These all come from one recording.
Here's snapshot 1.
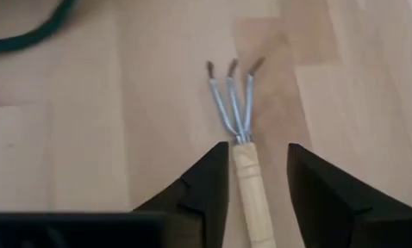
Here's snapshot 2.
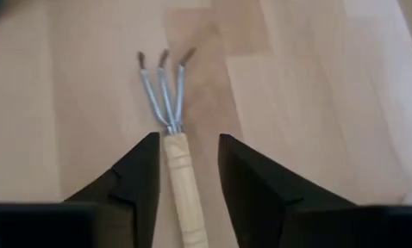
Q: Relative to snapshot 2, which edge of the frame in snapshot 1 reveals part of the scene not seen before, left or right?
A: left
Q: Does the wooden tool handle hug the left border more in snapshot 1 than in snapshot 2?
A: no
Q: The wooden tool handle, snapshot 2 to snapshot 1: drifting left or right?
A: right
